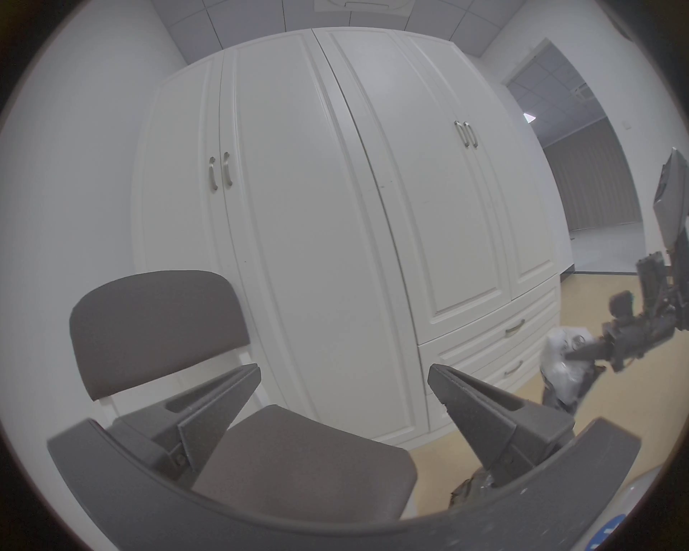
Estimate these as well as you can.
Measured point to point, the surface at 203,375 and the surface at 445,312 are 72.7 centimeters apart.
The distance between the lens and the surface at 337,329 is 45.7 centimeters.
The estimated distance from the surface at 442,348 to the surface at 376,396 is 23.5 centimeters.
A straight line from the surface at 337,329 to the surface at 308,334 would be 7.5 centimeters long.
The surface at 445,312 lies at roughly 48.3 centimeters from the camera.
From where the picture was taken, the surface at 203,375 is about 42.4 centimeters away.
